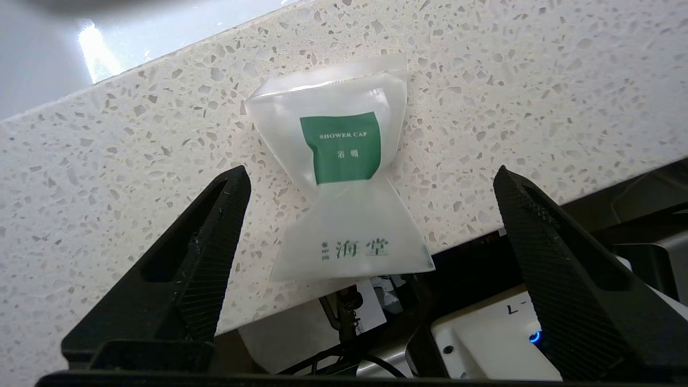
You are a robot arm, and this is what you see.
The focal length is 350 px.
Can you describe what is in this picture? A frosted plastic packet with a green label lies on a pale speckled counter, with two black gripper fingers on either side and some robot hardware visible below the counter's edge.
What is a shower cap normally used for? Keeping hair dry while showering.
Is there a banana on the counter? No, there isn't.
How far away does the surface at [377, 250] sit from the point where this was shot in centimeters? 13.2 cm
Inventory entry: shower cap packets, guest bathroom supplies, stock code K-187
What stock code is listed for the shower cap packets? The stock code listed is K-187.
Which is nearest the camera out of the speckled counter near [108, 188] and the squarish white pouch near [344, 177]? The squarish white pouch
